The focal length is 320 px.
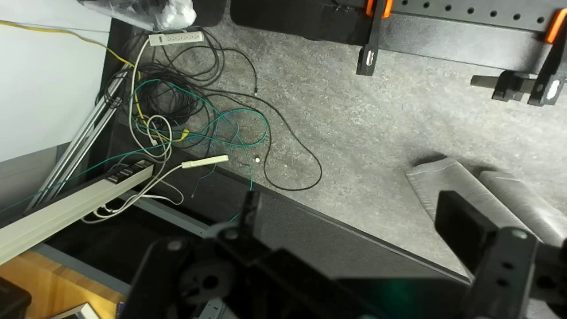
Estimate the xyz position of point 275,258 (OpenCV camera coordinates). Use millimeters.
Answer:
(-3, 29, 95)

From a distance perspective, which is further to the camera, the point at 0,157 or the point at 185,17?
the point at 0,157

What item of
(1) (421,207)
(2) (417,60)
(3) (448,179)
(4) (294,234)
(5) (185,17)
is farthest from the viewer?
(4) (294,234)

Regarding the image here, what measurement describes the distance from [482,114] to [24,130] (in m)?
1.993

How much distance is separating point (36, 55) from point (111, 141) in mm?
769

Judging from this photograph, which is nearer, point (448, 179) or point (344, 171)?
point (448, 179)

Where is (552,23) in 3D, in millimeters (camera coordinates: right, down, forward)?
(418, -214, 509)

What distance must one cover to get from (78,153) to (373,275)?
1766mm

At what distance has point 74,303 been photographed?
3.865 feet

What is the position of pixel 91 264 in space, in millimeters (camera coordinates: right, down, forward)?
(-904, 487, 1519)

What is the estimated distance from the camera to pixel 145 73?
1809mm

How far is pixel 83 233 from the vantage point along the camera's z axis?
165.9cm

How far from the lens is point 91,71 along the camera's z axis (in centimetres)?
168.1

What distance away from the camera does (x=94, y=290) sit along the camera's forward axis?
1151 mm

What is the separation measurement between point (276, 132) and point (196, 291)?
160.5 cm

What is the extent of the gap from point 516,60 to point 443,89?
0.955 meters

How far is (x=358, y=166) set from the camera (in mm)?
1643

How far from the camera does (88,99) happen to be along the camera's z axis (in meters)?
1.738

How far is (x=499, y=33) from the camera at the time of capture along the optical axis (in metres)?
0.548

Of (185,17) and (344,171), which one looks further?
(344,171)

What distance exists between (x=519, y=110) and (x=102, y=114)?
2117mm

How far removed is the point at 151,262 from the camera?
9.9 cm

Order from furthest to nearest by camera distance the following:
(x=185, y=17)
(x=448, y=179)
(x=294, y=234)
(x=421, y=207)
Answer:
1. (x=294, y=234)
2. (x=421, y=207)
3. (x=448, y=179)
4. (x=185, y=17)
